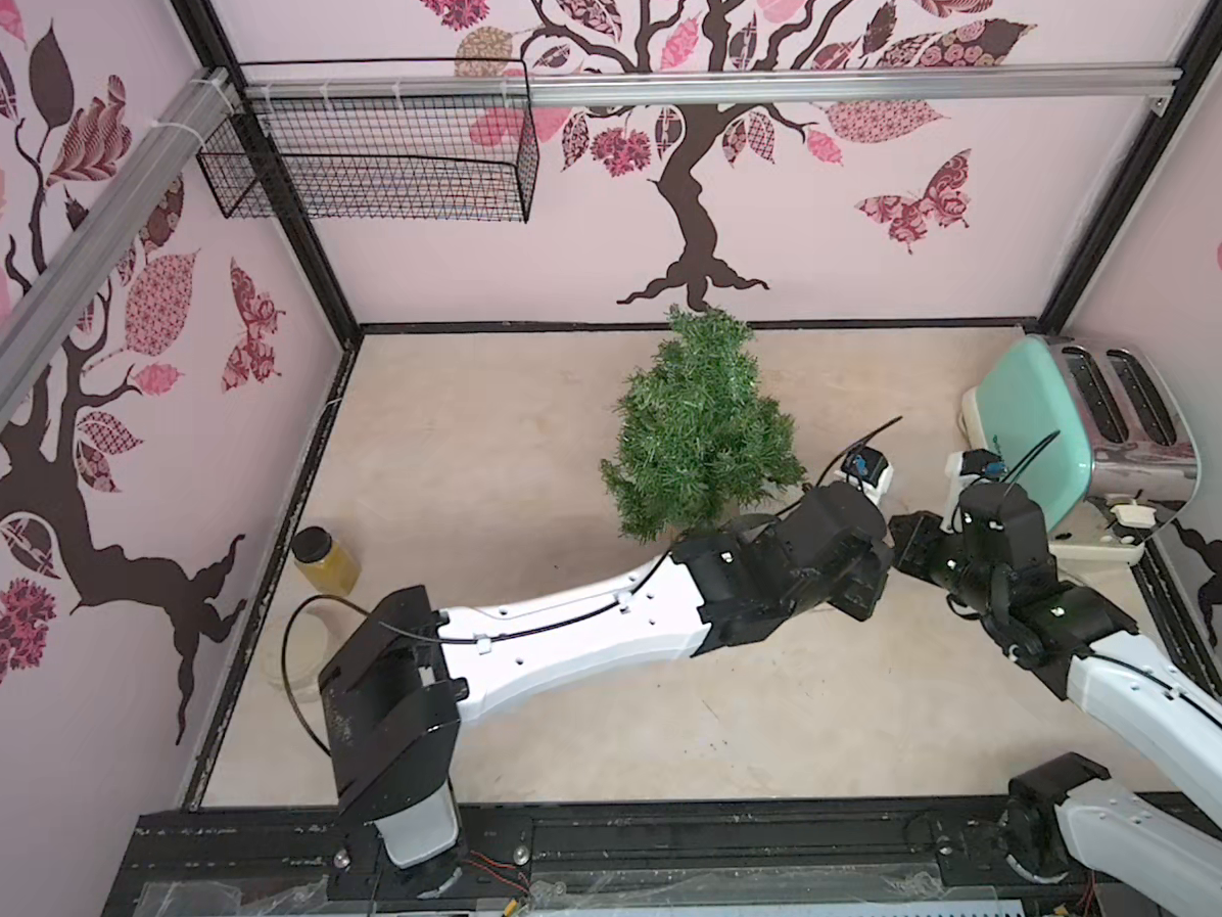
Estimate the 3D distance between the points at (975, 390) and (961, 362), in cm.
10.4
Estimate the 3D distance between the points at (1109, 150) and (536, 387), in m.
0.92
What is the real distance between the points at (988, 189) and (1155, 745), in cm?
83.3
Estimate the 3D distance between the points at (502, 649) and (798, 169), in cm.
84.1
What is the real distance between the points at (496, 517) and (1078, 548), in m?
0.77
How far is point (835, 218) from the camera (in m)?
1.15
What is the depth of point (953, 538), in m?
0.74
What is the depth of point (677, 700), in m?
0.86
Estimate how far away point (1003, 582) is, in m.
0.62
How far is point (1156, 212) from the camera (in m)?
1.04
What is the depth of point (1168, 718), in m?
0.51
